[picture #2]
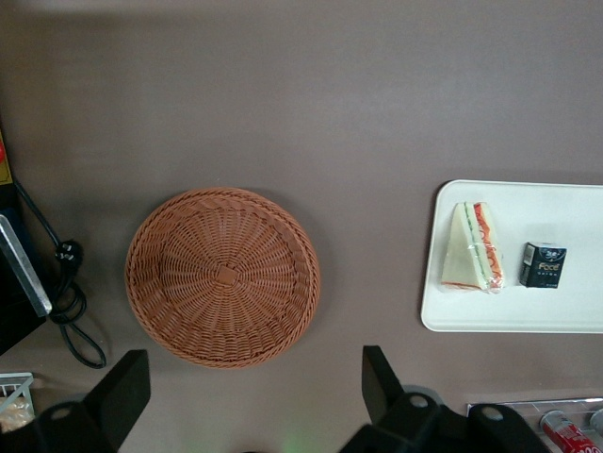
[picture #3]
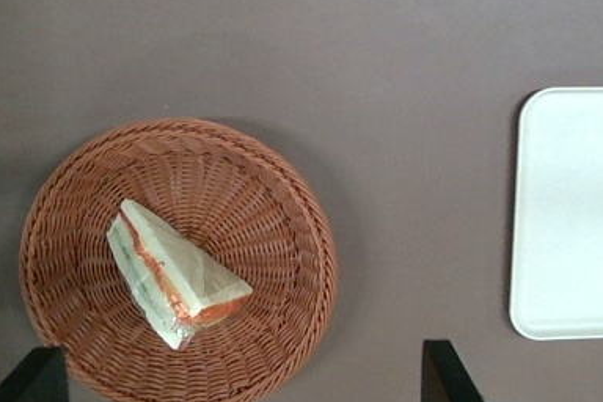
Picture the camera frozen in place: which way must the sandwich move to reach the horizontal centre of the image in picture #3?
right
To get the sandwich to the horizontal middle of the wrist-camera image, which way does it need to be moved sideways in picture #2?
left
